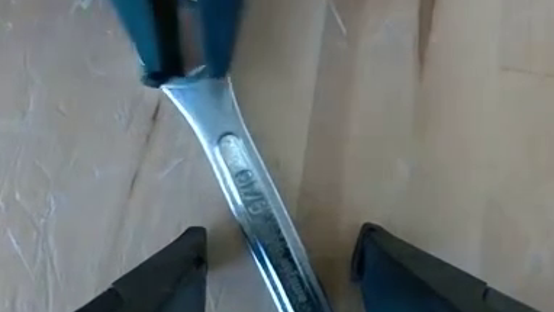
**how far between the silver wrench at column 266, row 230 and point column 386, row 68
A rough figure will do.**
5 centimetres

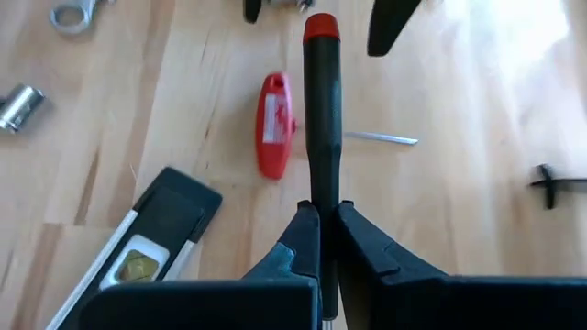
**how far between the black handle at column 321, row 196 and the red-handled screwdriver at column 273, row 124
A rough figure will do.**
10 centimetres

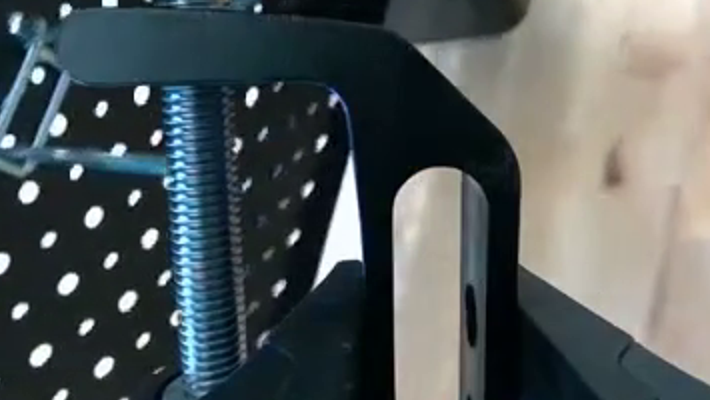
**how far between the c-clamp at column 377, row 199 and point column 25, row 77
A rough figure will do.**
18 centimetres

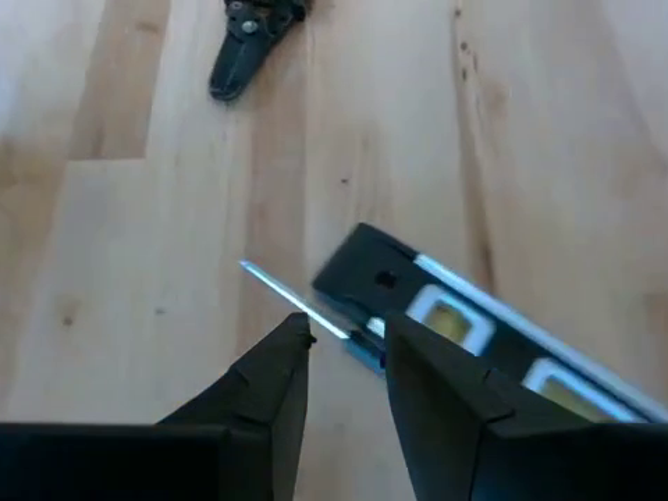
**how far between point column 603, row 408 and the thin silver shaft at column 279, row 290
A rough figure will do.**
14 centimetres

